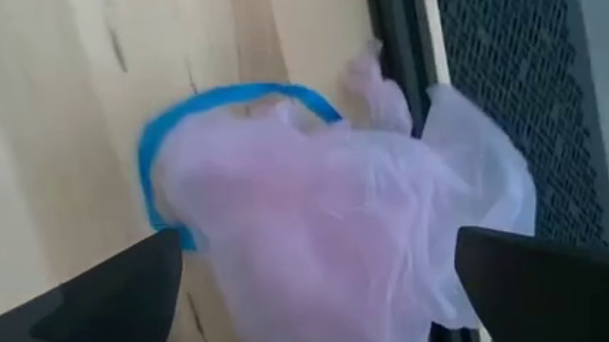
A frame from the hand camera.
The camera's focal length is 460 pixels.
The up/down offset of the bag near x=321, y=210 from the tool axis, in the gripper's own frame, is 2.7 centimetres down.
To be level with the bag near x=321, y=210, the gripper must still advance 7.3 centimetres.
